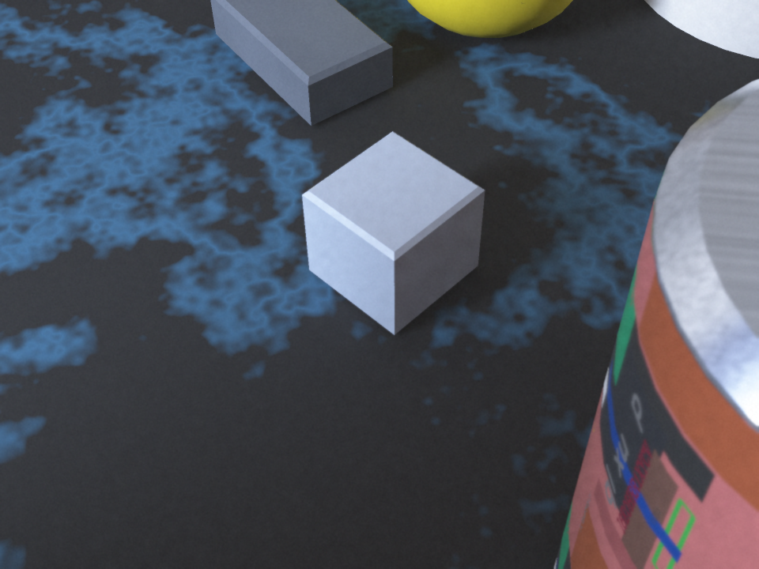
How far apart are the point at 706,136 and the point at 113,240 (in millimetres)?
175

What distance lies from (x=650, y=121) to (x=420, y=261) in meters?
0.10

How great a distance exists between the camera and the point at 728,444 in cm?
10.4

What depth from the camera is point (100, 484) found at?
21.5cm

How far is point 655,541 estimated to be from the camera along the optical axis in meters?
0.13

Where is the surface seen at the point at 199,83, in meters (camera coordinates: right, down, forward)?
(-0.052, -0.059, 0.300)

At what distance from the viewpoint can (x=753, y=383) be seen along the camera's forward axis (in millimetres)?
100

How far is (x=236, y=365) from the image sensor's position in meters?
0.23

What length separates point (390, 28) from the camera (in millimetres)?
315

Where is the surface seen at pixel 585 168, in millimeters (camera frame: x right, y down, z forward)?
(55, -31, 275)

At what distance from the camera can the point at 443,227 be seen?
0.744ft

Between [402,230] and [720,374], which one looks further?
[402,230]

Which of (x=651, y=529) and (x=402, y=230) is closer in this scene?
(x=651, y=529)

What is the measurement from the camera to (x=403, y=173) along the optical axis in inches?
9.20

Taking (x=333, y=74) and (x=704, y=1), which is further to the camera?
(x=704, y=1)

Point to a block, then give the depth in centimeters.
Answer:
[307, 52], 28.1 centimeters

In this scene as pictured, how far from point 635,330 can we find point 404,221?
4.17 inches

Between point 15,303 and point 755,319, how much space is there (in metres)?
0.19
